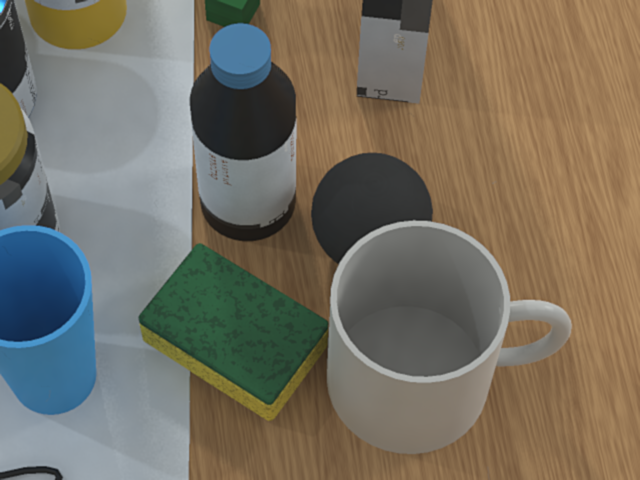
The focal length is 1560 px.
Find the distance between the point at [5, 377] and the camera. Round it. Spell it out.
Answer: seventy-nine centimetres
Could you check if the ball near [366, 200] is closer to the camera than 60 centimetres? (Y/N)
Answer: N
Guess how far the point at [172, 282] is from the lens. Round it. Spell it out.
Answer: eighty-four centimetres
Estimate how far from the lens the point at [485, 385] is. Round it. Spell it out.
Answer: seventy-nine centimetres
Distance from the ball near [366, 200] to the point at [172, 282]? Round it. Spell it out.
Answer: eleven centimetres
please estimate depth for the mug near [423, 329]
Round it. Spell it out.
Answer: eighty-six centimetres
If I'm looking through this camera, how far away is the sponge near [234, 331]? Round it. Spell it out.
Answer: eighty-two centimetres
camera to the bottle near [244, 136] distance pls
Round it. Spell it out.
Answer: seventy-nine centimetres
